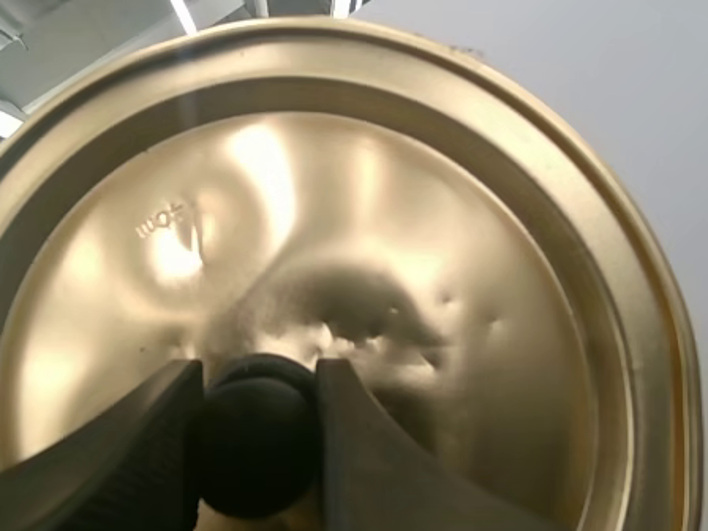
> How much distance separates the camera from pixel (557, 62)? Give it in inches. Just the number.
18.3
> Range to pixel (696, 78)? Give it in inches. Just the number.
18.0
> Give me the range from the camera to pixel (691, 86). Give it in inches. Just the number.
17.9
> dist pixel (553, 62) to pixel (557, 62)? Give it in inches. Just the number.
0.1
